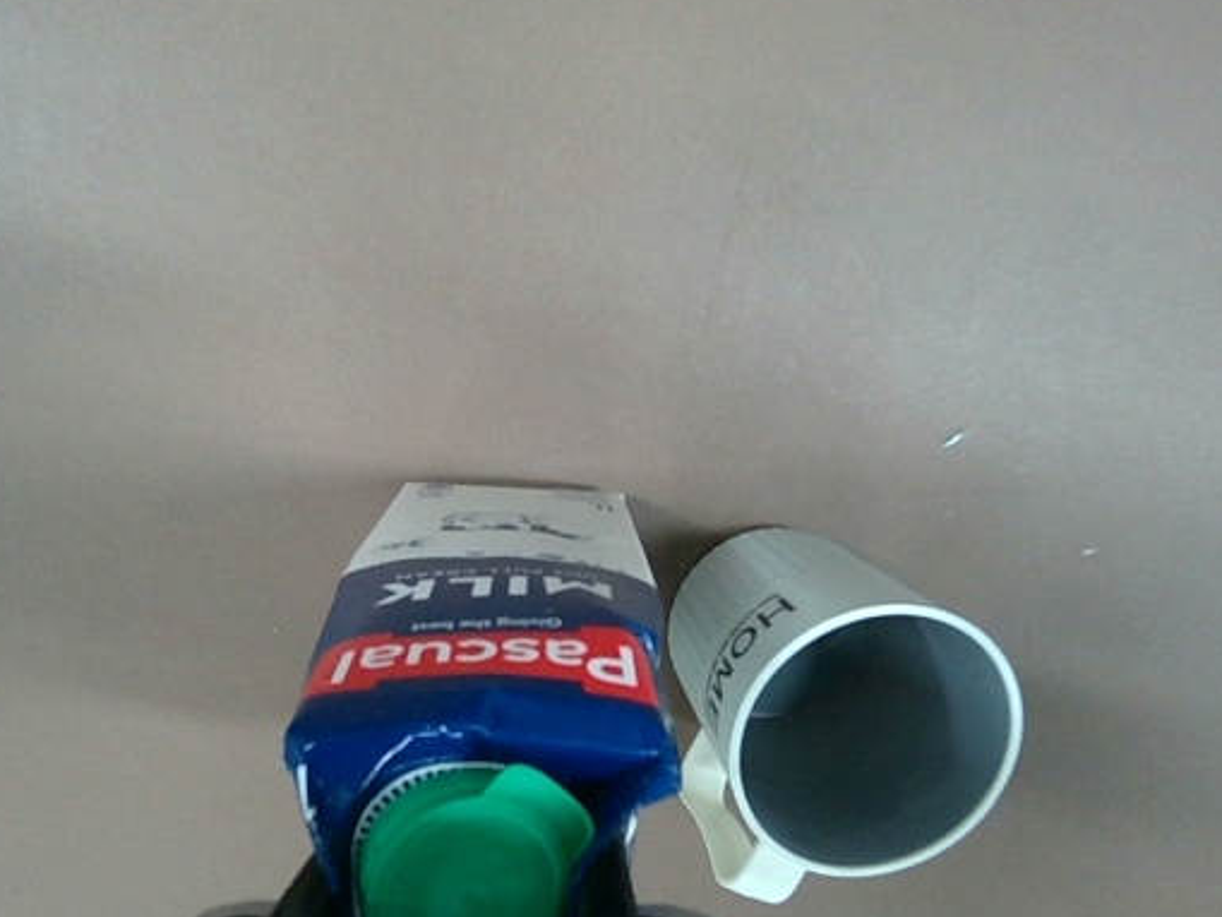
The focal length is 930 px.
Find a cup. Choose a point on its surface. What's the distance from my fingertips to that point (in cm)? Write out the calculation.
Where the fingertips would meet: at (472, 902), depth: about 16.4 cm
Cup: at (863, 718), depth: about 29.8 cm
Ahead = object depth - fingertip depth = 29.8 - 16.4 = 13.4 cm
Right of the fingertips: about 11.7 cm
Down from the fingertips: about -0.8 cm
Distance = sqrt(ahead^2 + right^2 + down^2) = sqrt(13.4^2 + 11.7^2 + (-0.8)^2) = 17.8 cm
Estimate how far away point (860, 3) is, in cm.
28.1
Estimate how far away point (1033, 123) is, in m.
0.293
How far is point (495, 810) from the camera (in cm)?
12.0
